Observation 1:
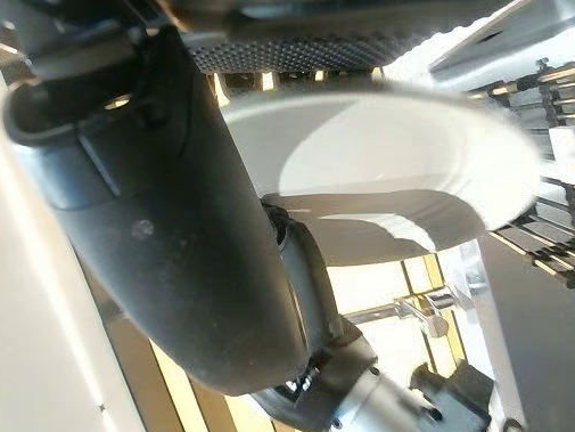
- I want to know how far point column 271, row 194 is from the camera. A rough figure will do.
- approx. 17 centimeters
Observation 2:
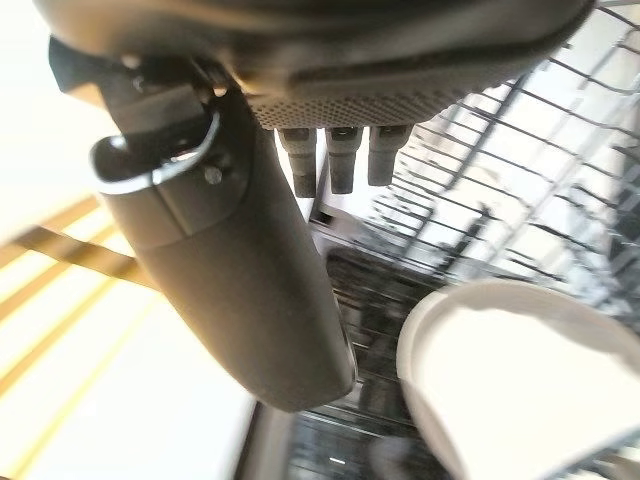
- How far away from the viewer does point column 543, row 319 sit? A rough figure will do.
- approx. 30 centimeters
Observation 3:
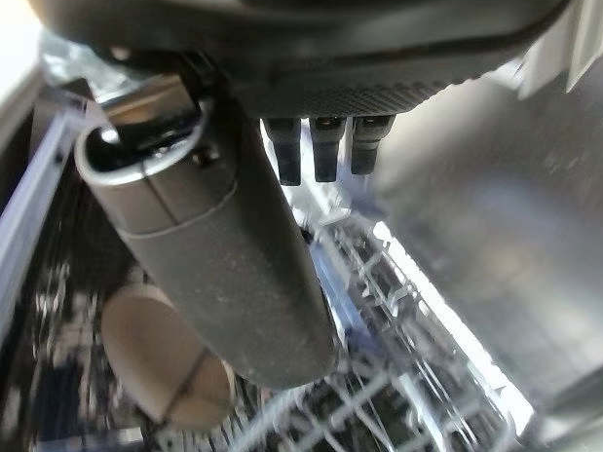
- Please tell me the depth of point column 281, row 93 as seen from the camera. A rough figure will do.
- approx. 6 centimeters
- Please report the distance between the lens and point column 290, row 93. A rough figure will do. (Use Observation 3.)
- approx. 6 centimeters
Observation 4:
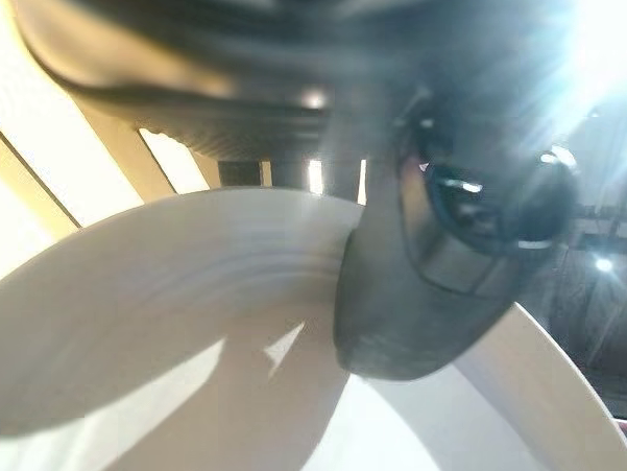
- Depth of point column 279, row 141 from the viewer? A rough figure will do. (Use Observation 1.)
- approx. 13 centimeters
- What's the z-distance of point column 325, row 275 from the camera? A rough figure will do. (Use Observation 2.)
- approx. 8 centimeters
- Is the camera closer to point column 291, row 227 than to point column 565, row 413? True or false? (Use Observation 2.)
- true
